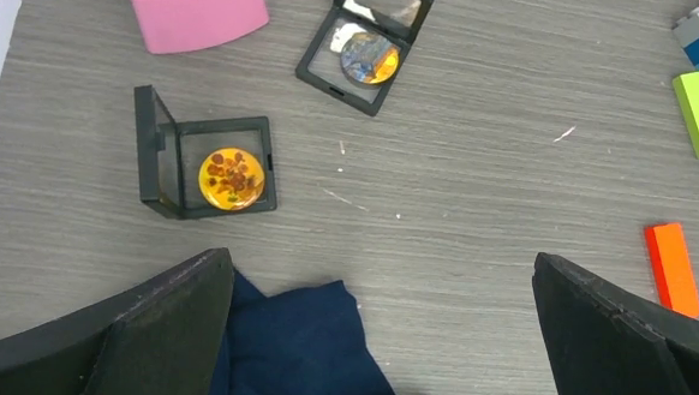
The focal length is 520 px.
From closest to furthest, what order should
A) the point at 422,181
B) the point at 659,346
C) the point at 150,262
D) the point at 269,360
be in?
the point at 659,346 < the point at 269,360 < the point at 150,262 < the point at 422,181

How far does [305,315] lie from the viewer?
34.7 centimetres

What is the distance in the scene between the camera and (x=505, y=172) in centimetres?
40.8

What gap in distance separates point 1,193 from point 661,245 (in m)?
0.488

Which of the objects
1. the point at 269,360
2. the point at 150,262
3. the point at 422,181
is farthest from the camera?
the point at 422,181

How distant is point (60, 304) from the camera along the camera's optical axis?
1.168 ft

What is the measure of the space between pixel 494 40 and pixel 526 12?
0.140 feet

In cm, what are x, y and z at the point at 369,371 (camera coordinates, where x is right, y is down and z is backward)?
(1.5, 12.2, -36.4)

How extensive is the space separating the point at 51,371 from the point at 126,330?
0.76 inches

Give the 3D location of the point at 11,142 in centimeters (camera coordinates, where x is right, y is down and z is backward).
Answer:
(-23.1, -3.8, -37.2)

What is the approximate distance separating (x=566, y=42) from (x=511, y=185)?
14.2 centimetres

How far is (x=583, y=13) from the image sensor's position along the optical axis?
0.444 metres

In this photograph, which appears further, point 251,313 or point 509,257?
point 509,257

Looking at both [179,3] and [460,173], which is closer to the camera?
[179,3]

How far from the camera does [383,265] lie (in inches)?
15.11

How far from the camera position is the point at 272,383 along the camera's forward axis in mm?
324

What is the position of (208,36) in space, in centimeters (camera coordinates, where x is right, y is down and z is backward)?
(-10.2, -11.8, -38.7)

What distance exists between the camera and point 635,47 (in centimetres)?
44.4

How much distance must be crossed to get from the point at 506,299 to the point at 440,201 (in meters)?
0.091

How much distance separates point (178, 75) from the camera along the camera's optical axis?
39.4cm

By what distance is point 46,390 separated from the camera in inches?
2.82

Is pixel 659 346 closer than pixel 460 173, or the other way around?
pixel 659 346

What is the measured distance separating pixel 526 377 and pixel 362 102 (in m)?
0.242
